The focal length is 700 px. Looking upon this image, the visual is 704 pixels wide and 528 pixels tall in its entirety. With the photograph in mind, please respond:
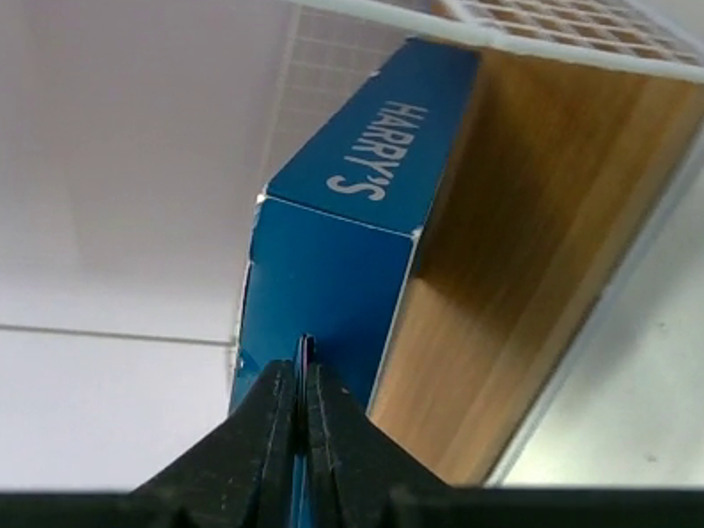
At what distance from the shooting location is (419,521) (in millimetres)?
32

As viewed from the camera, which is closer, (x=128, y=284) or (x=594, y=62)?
(x=594, y=62)

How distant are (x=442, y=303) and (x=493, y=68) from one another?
10.5 cm

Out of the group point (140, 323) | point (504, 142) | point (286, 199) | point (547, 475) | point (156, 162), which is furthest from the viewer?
point (140, 323)

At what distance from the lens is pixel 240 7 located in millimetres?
349

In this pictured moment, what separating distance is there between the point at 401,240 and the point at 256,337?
1.47 inches

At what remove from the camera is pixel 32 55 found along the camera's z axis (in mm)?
343

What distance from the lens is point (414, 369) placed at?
35.0cm

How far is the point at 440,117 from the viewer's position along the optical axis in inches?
7.79

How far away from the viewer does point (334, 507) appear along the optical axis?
2.86 inches

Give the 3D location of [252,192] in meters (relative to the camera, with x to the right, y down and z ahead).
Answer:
(-0.060, -0.043, 0.418)

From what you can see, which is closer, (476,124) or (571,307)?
(571,307)

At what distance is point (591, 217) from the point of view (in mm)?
231

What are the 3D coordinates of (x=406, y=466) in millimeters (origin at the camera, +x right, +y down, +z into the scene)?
(7, 26, 89)

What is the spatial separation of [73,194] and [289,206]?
12.13 inches

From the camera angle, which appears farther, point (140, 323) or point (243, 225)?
point (140, 323)

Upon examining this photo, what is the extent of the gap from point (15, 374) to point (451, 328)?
1.029 feet

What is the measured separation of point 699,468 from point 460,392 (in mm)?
117

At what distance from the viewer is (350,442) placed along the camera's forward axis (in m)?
0.10

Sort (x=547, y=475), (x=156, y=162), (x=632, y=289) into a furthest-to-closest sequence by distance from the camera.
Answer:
(x=156, y=162)
(x=547, y=475)
(x=632, y=289)

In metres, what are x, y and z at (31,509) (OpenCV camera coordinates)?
(-0.015, 0.012, 0.032)

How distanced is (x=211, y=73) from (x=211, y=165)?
5.7 cm

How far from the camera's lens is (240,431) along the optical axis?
100 millimetres
